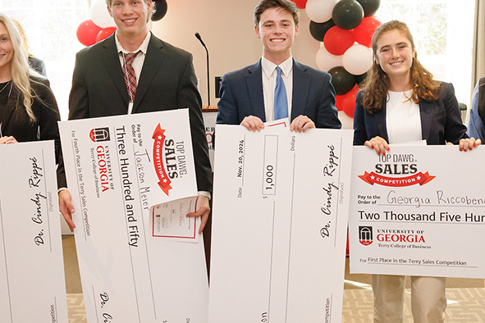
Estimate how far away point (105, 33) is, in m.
3.891
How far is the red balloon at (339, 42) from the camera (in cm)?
388.5
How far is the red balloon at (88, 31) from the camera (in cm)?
402.7
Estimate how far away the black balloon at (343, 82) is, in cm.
389.8
